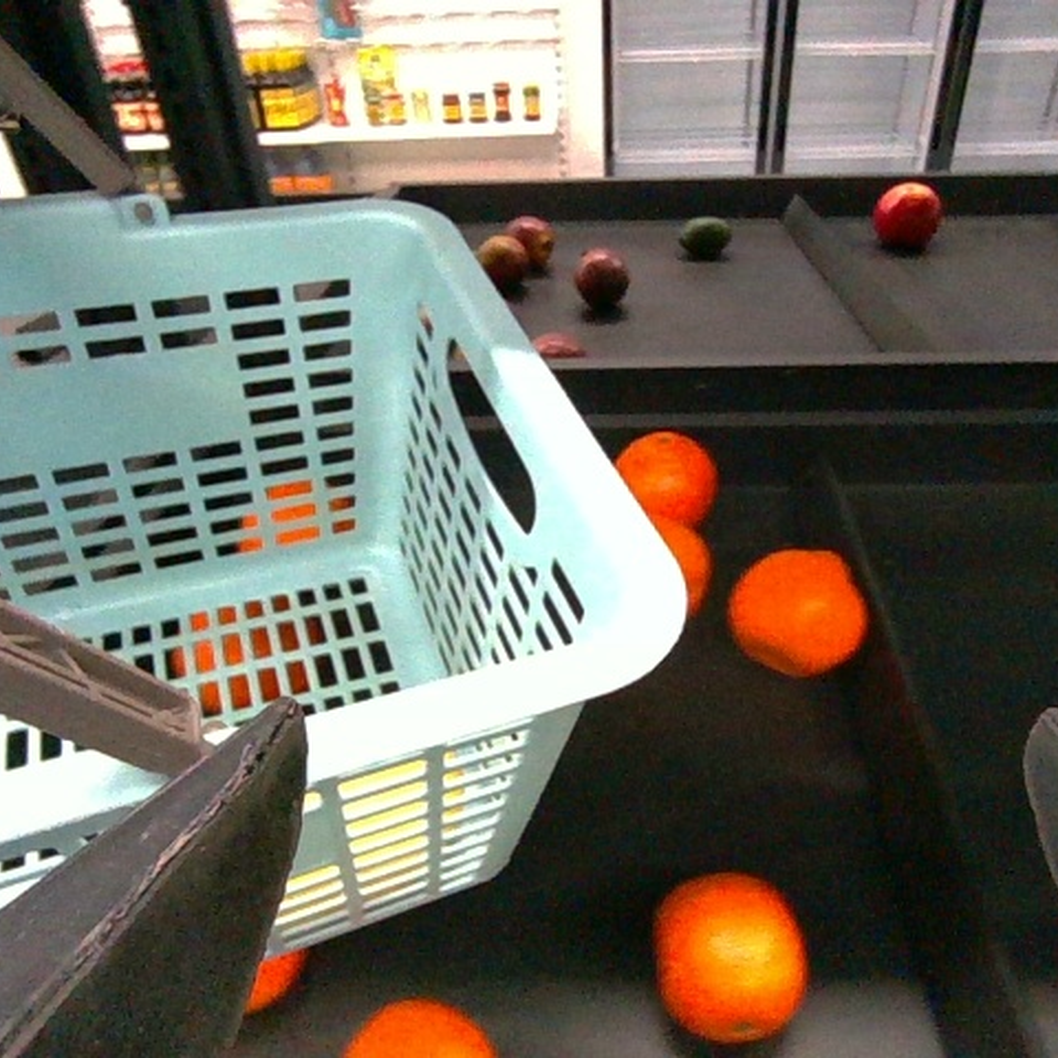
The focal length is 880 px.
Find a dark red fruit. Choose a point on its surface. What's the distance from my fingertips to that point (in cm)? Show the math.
Where the fingertips would meet: at (662, 736), depth ≈ 10.0 cm
Dark red fruit: at (600, 276), depth ≈ 97.7 cm
Ahead = object depth - fingertip depth = 97.7 - 10.0 = 87.7 cm
Right of the fingertips ≈ 0.0 cm
Down from the fingertips ≈ -31.5 cm
Distance = sqrt(ahead^2 + right^2 + down^2) = sqrt(87.7^2 + 0.0^2 + (-31.5)^2) = 93.2 cm
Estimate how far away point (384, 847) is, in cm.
28.8
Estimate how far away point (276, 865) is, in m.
0.091
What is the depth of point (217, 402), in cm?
41.0
